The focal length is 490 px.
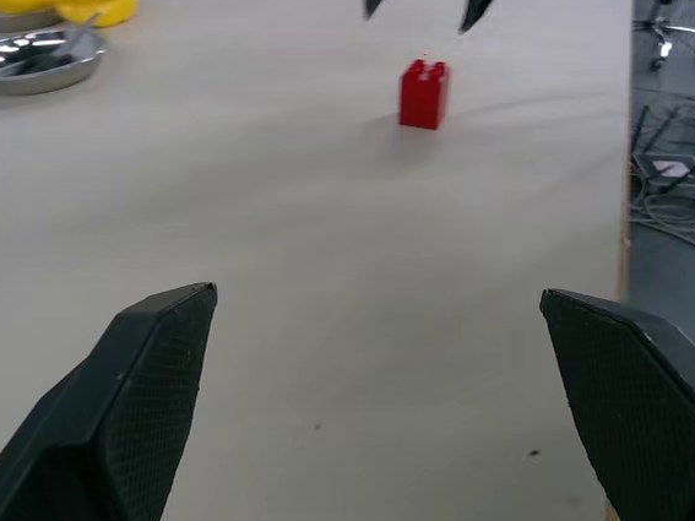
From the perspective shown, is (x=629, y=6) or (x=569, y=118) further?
(x=629, y=6)

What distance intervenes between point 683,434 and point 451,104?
377 mm

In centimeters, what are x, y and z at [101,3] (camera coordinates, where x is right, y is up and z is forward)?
(-29.4, 30.8, 57.7)

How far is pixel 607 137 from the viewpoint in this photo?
0.354 metres

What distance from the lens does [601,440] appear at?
7.9cm

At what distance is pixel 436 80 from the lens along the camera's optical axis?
35.5cm

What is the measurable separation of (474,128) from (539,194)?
95 mm

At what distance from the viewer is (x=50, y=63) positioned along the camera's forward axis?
479 mm

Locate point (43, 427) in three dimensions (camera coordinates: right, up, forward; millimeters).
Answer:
(-36, -20, 57)

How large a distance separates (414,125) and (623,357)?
0.326 metres

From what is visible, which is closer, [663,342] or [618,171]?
[663,342]

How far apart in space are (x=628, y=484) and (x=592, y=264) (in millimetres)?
202

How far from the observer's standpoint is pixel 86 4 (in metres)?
0.569

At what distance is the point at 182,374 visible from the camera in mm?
79

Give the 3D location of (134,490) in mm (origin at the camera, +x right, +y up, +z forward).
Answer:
(-28, -31, 63)

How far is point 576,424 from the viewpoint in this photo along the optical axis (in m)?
0.087

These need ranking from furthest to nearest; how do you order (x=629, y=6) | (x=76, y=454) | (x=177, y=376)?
(x=629, y=6), (x=177, y=376), (x=76, y=454)

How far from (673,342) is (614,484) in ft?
0.081

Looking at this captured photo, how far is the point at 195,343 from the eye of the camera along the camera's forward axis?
0.087 metres

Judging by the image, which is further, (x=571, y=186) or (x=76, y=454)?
(x=571, y=186)

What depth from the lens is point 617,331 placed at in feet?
0.248

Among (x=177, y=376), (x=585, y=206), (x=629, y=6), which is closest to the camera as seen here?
(x=177, y=376)
